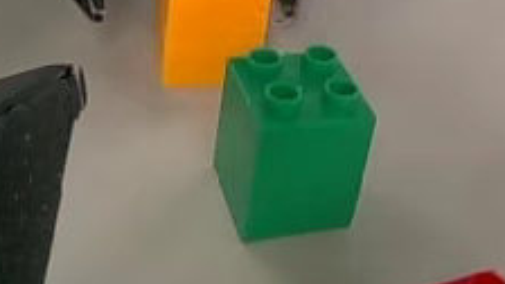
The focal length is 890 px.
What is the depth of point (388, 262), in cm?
23.5
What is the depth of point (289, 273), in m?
0.226
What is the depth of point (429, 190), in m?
0.261
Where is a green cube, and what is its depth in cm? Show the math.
Position in the image: (296, 120)
Endpoints: (291, 56), (299, 234)
Span in the image = sqrt((299 - 291)^2 + (234 - 56)^2) = 178 px
True span: about 4.7 cm
Distance from the camera = focal length * true span / span in the image = 890 * 4.7 / 178 = 23.5 cm
